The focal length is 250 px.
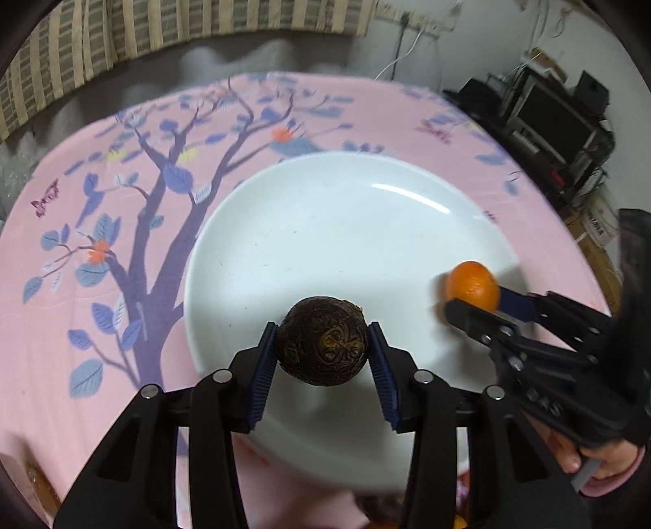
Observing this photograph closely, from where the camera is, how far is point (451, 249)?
0.205 m

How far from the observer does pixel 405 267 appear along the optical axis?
0.189m

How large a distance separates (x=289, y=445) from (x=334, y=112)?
390 mm

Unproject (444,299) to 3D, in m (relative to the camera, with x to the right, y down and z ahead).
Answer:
(0.096, 0.025, 0.179)

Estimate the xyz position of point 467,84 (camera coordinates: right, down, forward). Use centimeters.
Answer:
(64.9, -81.9, 75.1)

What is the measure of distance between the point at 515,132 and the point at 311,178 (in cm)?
114.7

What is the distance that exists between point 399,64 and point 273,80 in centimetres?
77.1

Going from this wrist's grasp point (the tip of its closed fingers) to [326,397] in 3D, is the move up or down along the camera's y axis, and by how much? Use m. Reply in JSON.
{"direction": "down", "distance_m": 0.040}

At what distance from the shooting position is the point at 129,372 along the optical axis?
0.119 meters

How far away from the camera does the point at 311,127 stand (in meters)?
0.279

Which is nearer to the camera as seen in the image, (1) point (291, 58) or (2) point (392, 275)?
(2) point (392, 275)

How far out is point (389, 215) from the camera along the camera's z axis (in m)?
0.211

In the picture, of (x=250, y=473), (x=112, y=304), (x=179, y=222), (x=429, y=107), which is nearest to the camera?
(x=250, y=473)

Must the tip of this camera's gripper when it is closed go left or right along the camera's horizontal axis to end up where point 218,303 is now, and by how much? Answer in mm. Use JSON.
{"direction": "left", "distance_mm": 61}

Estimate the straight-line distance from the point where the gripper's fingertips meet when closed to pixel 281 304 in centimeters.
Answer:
4.1

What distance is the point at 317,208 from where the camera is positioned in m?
0.203

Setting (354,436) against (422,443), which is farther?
(354,436)

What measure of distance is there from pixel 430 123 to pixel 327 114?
19.6 centimetres

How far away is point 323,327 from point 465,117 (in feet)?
1.801

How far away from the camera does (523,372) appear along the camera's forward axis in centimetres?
7.7

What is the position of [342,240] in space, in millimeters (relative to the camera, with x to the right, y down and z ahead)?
(16, -21, 193)

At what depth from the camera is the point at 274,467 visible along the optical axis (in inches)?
4.23

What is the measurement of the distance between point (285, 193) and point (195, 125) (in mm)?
198

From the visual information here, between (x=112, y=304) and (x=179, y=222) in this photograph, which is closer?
(x=112, y=304)

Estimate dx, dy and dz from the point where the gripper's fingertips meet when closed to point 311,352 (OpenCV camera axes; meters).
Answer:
(-0.004, 0.002, -0.027)

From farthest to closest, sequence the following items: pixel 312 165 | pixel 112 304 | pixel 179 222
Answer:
pixel 312 165
pixel 179 222
pixel 112 304

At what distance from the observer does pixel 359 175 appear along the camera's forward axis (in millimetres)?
218
